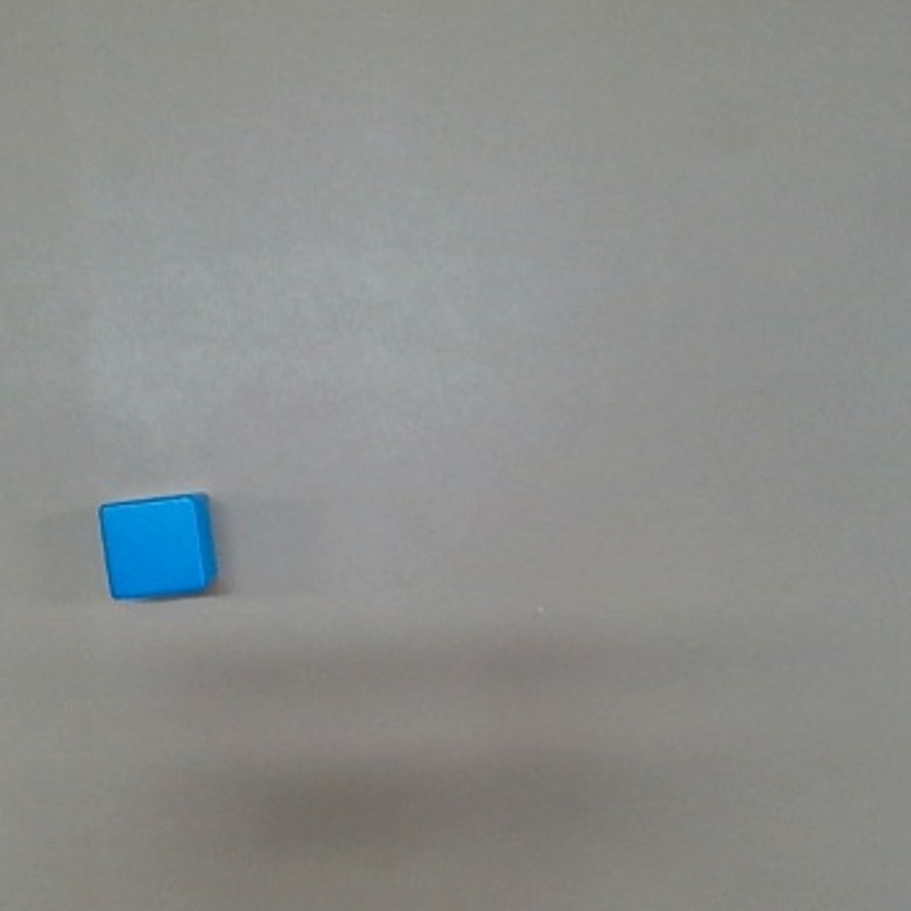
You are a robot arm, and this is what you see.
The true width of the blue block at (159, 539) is 5.6 cm.
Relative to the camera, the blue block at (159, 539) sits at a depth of 51.5 cm.
